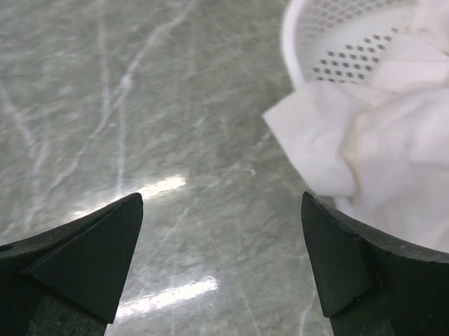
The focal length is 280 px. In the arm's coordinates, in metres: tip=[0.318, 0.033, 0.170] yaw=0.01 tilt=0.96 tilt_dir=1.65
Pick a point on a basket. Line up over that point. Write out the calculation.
Basket: pixel (335, 40)
Spot straight below the gripper: (242, 195)
Gap right in the image ~ 0.105 m
Gap up in the image ~ 0.172 m
Image right, in the arm's axes = (cos(yaw), sin(yaw)) = (cos(0.01), sin(0.01)) = (1.000, 0.010)
Image up, in the arm's axes = (-sin(yaw), cos(yaw)) = (-0.010, 1.000)
Move = gap right * image right + gap up * image up = 0.105 * (1.000, 0.010) + 0.172 * (-0.010, 1.000) = (0.103, 0.173) m
Goal = tip + move = (0.318, 0.033) + (0.103, 0.173) = (0.421, 0.206) m
Length of the move = sqrt(0.103**2 + 0.173**2) = 0.201 m
Lined up before moving (within 0.02 m)? 0.201 >= 0.02, so no
